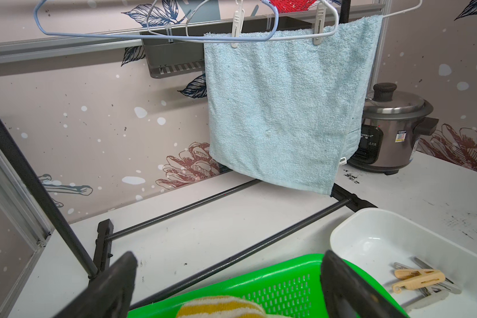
### After mirroring the image left-to-right, would the white clothespin at (238, 14) sit to the left or right of the free-end clothespin at (424, 279)?
right

### Would you disagree or agree that, from the camera's view, the free-end clothespin at (424, 279) is not on the gripper's right?
disagree

